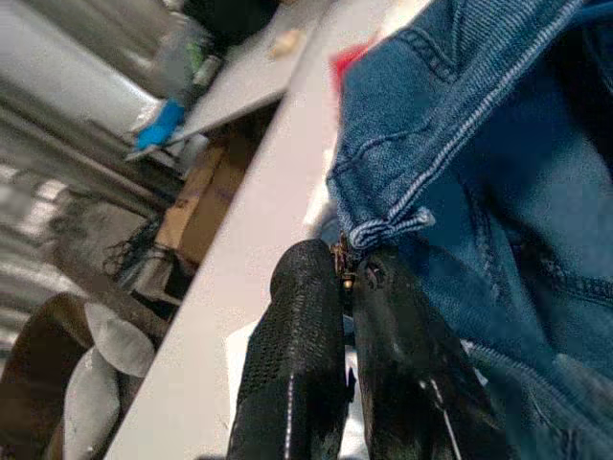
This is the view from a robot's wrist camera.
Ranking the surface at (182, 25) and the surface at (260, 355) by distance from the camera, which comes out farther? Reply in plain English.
The more distant is the surface at (182, 25).
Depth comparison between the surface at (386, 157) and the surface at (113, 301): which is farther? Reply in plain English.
The more distant is the surface at (113, 301).
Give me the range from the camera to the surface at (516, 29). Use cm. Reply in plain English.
Approximately 9.4 centimetres.
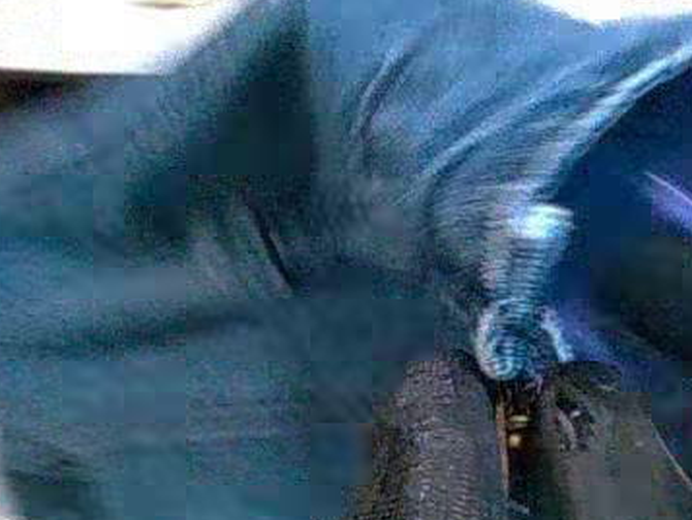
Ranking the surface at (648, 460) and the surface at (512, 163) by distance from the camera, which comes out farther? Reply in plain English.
The more distant is the surface at (512, 163).
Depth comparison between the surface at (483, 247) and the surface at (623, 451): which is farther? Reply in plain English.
The more distant is the surface at (483, 247).
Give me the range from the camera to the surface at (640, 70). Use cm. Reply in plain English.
Approximately 10.5 centimetres.
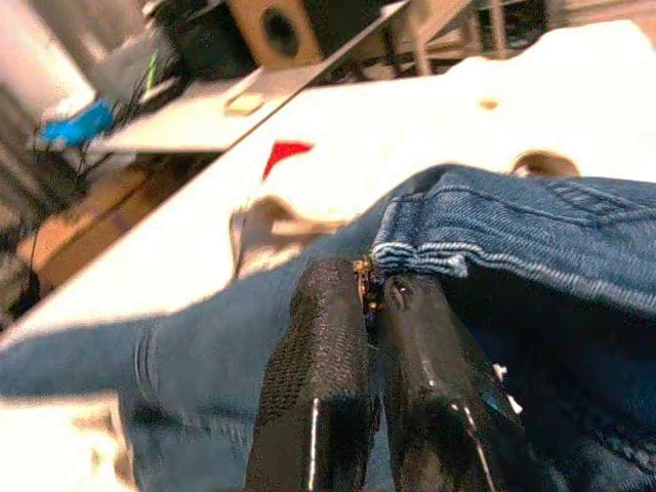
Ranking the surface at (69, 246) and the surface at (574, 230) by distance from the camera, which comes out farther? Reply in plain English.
The more distant is the surface at (69, 246).
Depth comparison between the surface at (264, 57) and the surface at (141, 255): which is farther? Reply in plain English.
The more distant is the surface at (264, 57).
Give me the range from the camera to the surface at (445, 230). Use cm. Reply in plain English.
Approximately 9.0 centimetres.
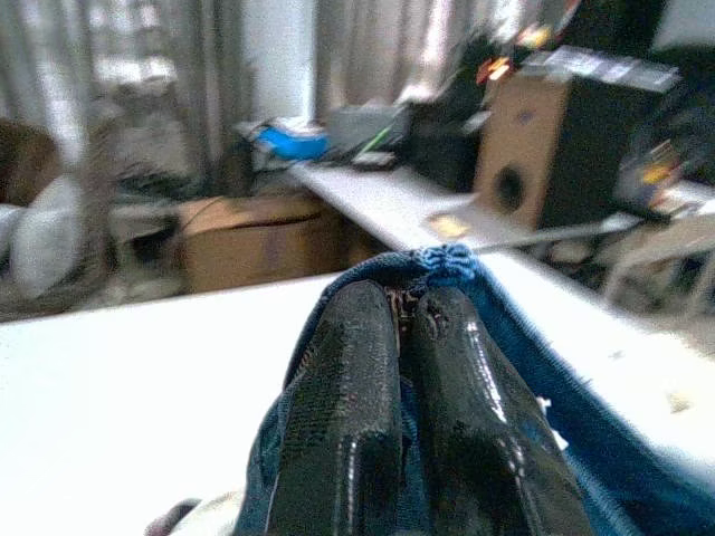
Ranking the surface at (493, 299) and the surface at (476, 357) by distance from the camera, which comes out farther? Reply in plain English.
The more distant is the surface at (493, 299).
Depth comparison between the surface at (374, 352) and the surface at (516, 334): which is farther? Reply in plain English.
The more distant is the surface at (516, 334).
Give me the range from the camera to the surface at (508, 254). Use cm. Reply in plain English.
Approximately 87.4 centimetres.
